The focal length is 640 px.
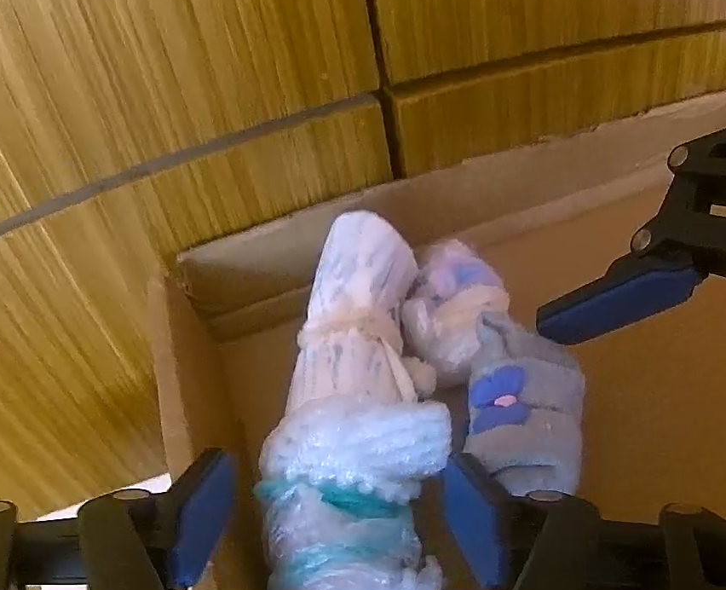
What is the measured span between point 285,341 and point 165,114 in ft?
0.349

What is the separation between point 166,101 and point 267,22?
0.048 m

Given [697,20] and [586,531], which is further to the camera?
[697,20]

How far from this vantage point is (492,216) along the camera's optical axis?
28.7 cm

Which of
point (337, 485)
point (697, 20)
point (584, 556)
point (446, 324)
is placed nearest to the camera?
point (584, 556)

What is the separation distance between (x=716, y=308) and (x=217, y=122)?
21.6 cm

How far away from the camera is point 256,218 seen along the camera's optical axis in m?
0.273

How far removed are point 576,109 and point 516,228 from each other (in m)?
0.065

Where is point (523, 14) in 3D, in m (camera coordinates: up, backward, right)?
(0.116, -0.243, 0.067)

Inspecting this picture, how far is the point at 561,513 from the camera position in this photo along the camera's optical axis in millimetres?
88

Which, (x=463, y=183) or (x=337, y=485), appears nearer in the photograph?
(x=337, y=485)

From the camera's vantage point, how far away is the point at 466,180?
271 millimetres

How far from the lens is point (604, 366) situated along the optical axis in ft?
0.767

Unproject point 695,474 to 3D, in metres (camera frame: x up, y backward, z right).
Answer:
(-0.061, -0.196, 0.116)

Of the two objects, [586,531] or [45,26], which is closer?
[586,531]

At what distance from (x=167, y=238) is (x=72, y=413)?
122 millimetres

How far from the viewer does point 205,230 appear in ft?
0.878

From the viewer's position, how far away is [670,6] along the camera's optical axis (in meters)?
0.256

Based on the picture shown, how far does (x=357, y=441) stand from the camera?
6.99 inches

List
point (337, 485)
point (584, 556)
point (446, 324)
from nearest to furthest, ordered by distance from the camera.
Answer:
point (584, 556), point (337, 485), point (446, 324)

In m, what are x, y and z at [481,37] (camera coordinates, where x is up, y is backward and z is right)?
(0.105, -0.246, 0.048)

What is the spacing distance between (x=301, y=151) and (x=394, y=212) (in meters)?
0.048

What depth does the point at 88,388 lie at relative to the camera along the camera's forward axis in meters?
0.305
